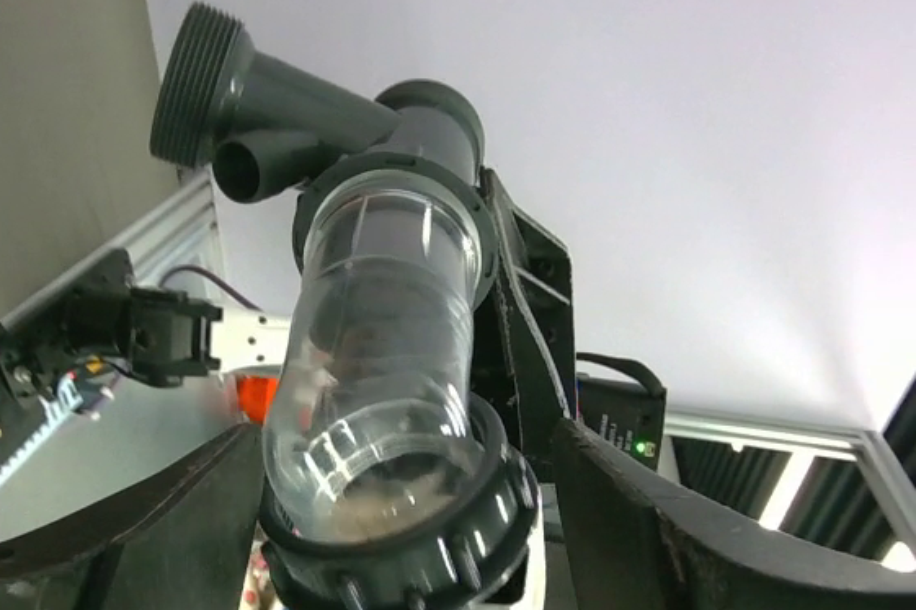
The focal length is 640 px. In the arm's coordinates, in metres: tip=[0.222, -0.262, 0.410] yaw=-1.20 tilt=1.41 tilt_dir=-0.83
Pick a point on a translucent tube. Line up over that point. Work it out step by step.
Translucent tube: at (369, 449)
Spot straight below the gripper: (405, 435)
Error right in the picture ≈ -0.012 m
Error up in the picture ≈ 0.003 m
Picture right, in the arm's axes = (cos(yaw), sin(yaw)) = (cos(-1.20), sin(-1.20)) = (0.362, -0.932)
Picture up, in the arm's axes = (-sin(yaw), cos(yaw)) = (0.932, 0.362)
Move = error right × picture right + error up × picture up = -0.012 × (0.362, -0.932) + 0.003 × (0.932, 0.362) = (-0.002, 0.012) m
Target = tip + move = (0.222, -0.262) + (-0.002, 0.012) = (0.220, -0.250) m
Length of the move = √((-0.002)² + 0.012²) = 0.012 m
Already lined up (within 0.02 m)? 0.012 < 0.02, so yes
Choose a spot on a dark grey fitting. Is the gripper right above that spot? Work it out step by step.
Dark grey fitting: at (395, 584)
Spot straight below the gripper: (405, 435)
Error right in the picture ≈ -0.029 m
Error up in the picture ≈ -0.018 m
Picture right, in the arm's axes = (cos(yaw), sin(yaw)) = (cos(-1.20), sin(-1.20)) = (0.362, -0.932)
Picture up, in the arm's axes = (-sin(yaw), cos(yaw)) = (0.932, 0.362)
Move = error right × picture right + error up × picture up = -0.029 × (0.362, -0.932) + (-0.018) × (0.932, 0.362) = (-0.027, 0.021) m
Target = tip + move = (0.222, -0.262) + (-0.027, 0.021) = (0.195, -0.241) m
Length of the move = √((-0.027)² + 0.021²) = 0.034 m
Lined up (within 0.02 m)? 0.034 ≥ 0.02, so no
